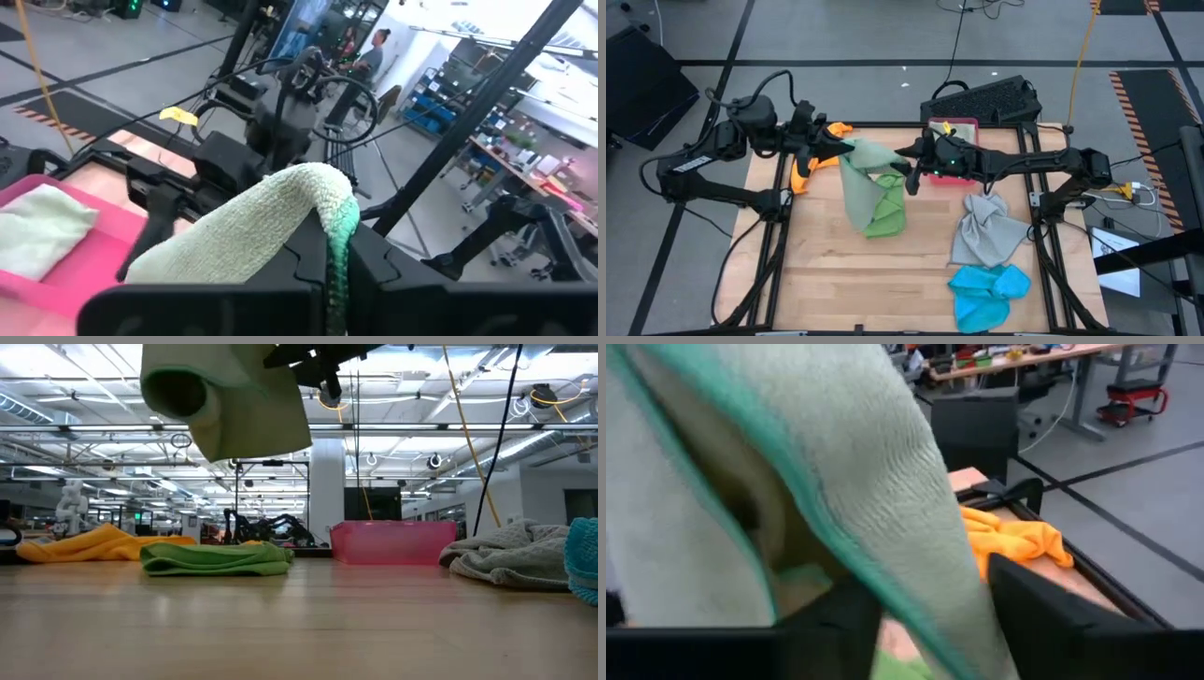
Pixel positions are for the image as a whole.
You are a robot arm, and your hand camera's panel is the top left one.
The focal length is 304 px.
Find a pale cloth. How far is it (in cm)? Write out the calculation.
Pixel: (39, 224)
Endpoints: (11, 202), (65, 255)
Apparent size = sqrt((65 - 11)^2 + (255 - 202)^2) = 76 px
Physical size: about 12.2 cm
Distance = focal length * physical size / apparent size = 304 * 12.2 / 76 = 48.8 cm
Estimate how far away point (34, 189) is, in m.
0.52
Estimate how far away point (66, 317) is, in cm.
44.2
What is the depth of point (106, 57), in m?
2.98
